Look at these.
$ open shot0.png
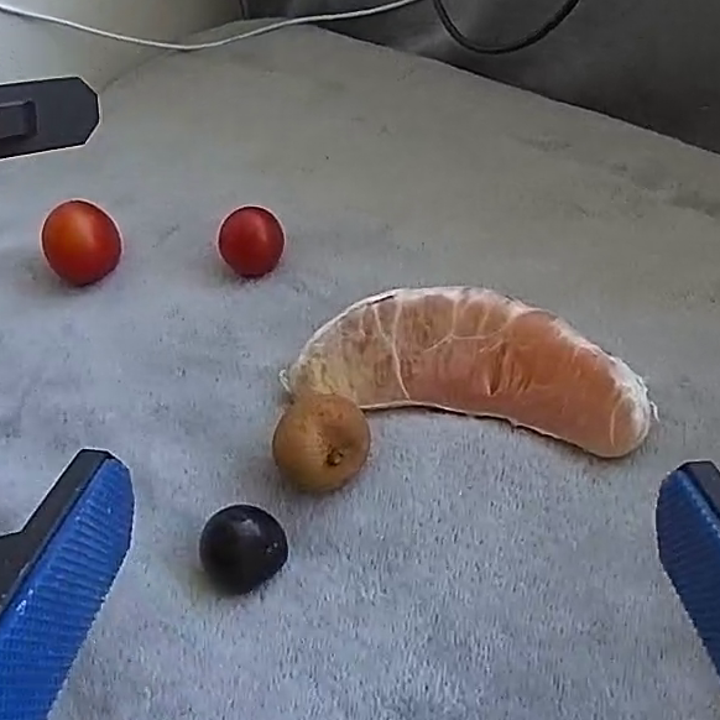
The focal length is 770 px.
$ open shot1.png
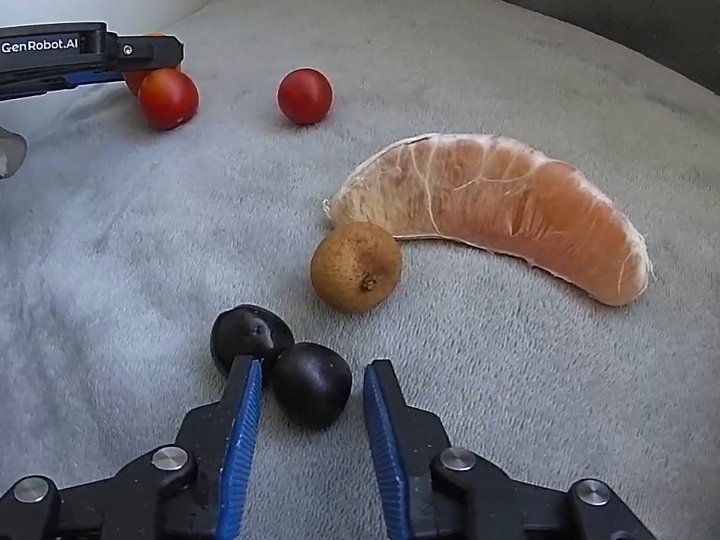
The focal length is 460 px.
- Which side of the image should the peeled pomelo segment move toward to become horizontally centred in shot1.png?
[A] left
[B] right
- A
